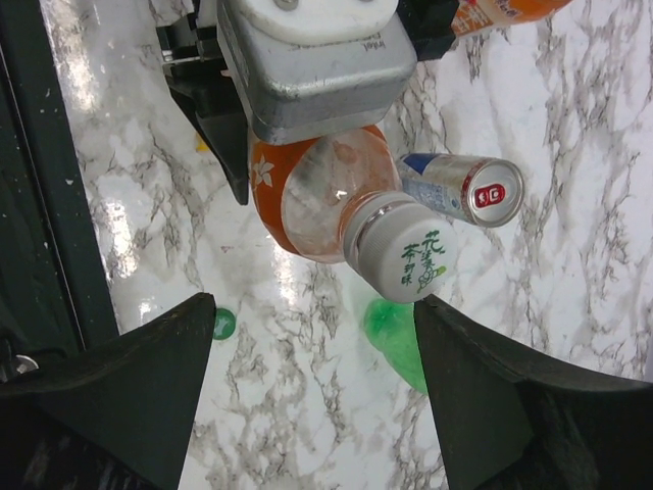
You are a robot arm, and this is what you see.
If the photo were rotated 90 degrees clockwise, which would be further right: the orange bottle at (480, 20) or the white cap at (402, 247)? the orange bottle
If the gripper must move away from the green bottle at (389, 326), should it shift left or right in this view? left
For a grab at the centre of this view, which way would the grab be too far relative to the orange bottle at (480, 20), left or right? left
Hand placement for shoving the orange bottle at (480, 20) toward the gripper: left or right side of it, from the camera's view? right
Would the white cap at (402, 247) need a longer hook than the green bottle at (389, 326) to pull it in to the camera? no
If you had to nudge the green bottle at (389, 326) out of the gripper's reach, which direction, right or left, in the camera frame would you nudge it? right
